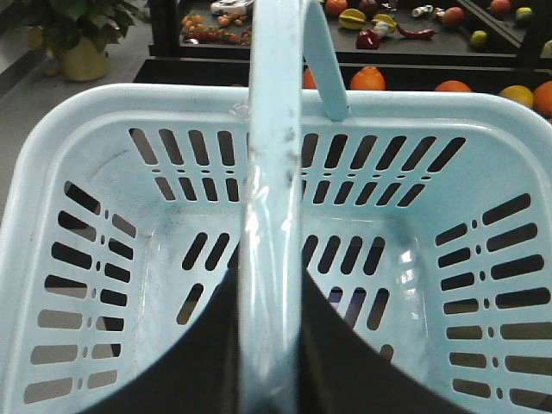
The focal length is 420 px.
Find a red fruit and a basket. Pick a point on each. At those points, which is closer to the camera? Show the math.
Red fruit: at (453, 17), depth ≈ 166.1 cm
Basket: at (420, 228), depth ≈ 32.7 cm
Comparison: 32.7 < 166.1
Closer: basket
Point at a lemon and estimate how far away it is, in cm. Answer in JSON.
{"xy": [520, 94], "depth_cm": 107.2}
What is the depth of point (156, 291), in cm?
32.0
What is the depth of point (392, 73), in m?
1.203
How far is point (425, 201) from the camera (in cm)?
30.6
